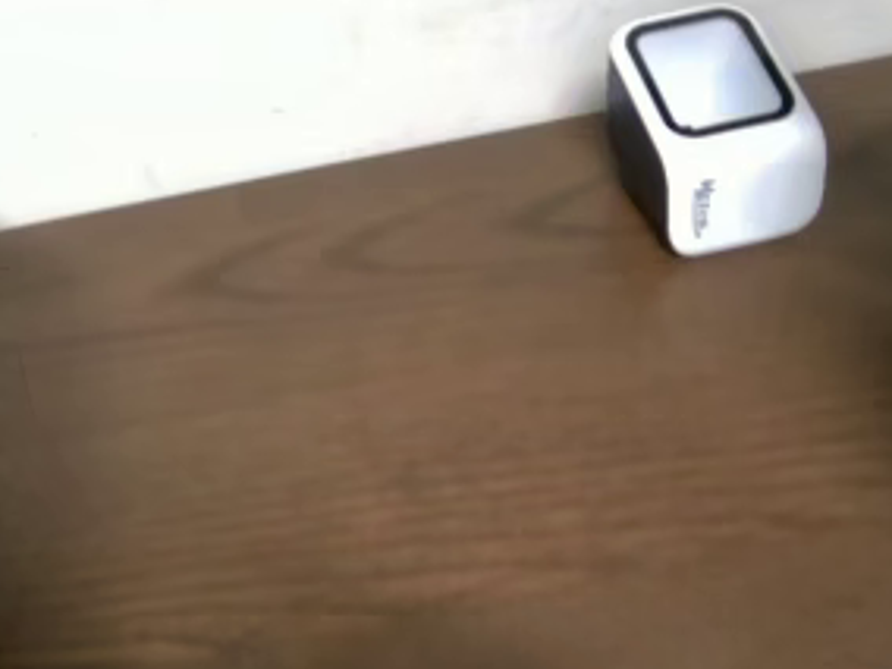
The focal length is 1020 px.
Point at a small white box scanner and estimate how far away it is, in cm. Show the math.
Position in the image: (714, 130)
Endpoints: (684, 10), (742, 242)
Size in pixels = √((742 - 684)² + (242 - 10)²) = 239 px
Real size ≈ 13.6 cm
Depth = focal length · real size / size in pixels = 1020 · 13.6 / 239 = 58.0 cm
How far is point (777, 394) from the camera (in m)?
0.482
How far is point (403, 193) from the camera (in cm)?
64.1
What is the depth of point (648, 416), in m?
0.484
